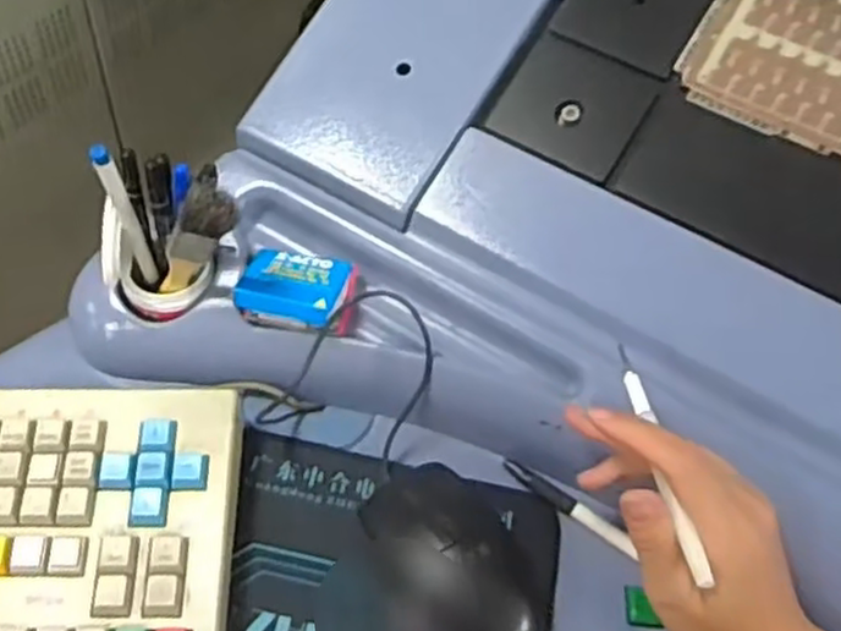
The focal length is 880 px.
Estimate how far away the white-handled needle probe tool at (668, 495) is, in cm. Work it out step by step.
Edge pixels: (618, 346), (706, 589)
Physical size across the line of sight ~ 11.7 cm
Apparent size = sqrt((706 - 618)**2 + (589 - 346)**2) = 258 px
Depth = focal length * physical size / apparent size = 880 * 11.7 / 258 = 39.9 cm
